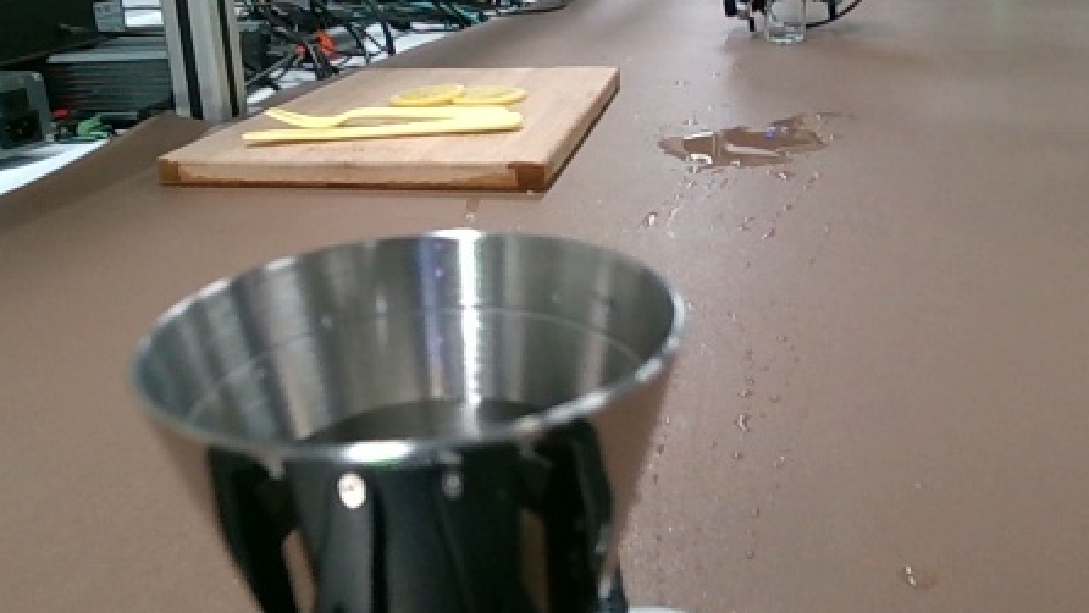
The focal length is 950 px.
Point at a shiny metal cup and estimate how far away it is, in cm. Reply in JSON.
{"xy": [408, 423], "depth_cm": 10.6}
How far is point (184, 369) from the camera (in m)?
0.091
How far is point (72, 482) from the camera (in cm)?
26.7
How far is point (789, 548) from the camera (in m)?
0.228
